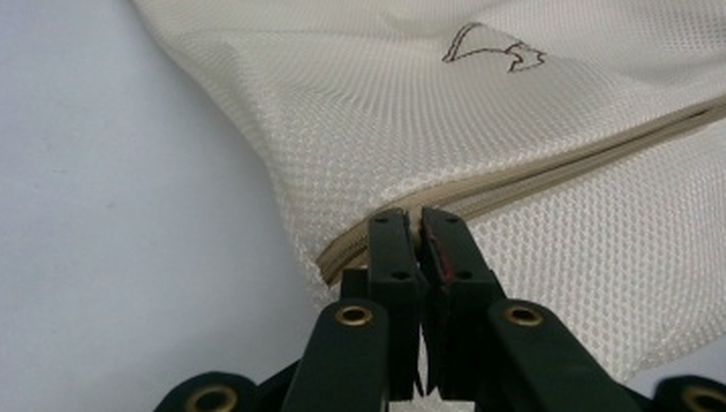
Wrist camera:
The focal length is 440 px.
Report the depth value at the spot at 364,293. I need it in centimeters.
8.7 cm
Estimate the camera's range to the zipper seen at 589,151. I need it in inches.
7.4 in
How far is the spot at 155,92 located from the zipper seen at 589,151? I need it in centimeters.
23.4 cm
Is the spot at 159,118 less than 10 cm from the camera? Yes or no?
No
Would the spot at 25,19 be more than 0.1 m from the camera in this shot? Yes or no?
Yes
